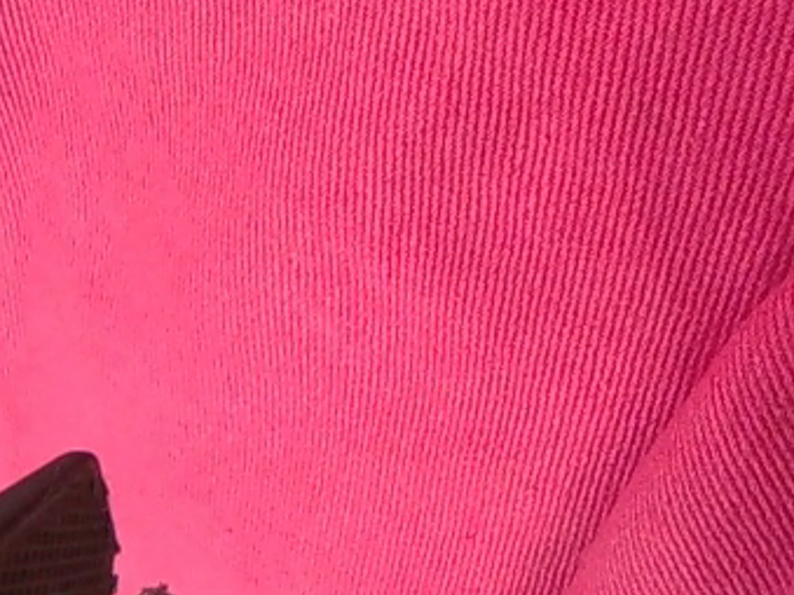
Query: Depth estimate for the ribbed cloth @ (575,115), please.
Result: Approximately 112 mm.
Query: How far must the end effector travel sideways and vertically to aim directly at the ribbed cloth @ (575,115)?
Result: Just 8 mm right and 29 mm up.
